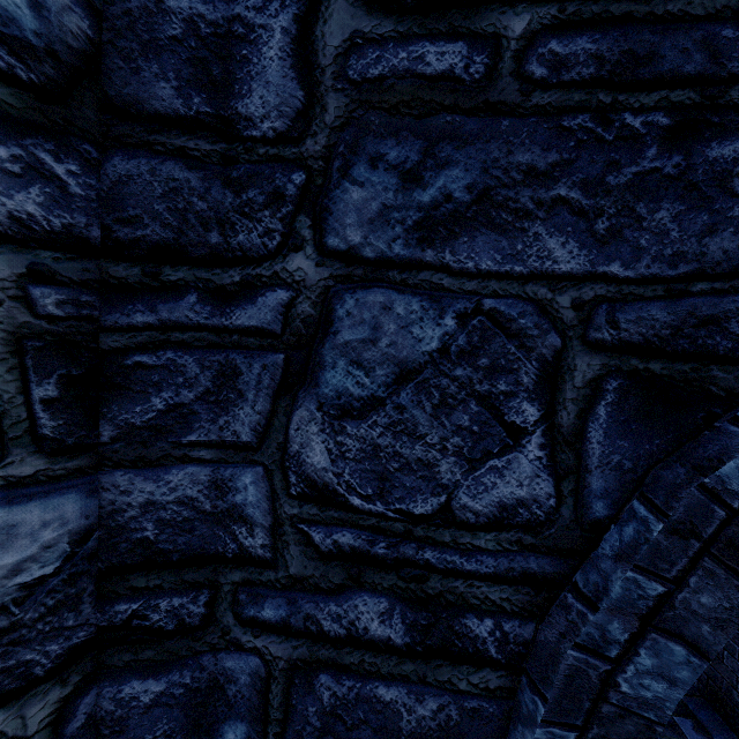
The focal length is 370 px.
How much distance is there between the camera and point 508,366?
102cm

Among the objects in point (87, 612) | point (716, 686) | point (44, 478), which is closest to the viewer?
point (44, 478)

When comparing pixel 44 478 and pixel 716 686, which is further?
pixel 716 686

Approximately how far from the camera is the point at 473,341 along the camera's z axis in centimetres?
102

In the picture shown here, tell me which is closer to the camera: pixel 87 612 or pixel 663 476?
pixel 663 476

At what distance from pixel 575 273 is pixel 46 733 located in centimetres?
182

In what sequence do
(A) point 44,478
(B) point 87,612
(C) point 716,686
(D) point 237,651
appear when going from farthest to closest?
(C) point 716,686, (D) point 237,651, (B) point 87,612, (A) point 44,478

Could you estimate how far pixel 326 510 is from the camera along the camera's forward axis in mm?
1081

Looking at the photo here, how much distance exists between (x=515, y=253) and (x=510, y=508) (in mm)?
704

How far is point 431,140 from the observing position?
1.01 meters

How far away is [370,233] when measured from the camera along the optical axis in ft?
3.40

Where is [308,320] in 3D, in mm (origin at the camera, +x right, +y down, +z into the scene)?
(-174, -141, 1062)

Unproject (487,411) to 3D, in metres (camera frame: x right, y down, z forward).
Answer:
(0.33, 0.12, 1.03)

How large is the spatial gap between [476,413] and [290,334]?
574 mm

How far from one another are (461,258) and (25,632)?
1441mm

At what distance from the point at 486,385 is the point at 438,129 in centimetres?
71

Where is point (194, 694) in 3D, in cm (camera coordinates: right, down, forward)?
(-53, 99, 112)

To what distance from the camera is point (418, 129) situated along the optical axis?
3.32 feet

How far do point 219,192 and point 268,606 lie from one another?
48.5 inches

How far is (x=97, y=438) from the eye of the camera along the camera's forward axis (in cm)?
101

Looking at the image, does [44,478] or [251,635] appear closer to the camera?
[44,478]

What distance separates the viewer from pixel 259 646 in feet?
3.67

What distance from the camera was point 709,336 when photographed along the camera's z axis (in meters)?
0.97
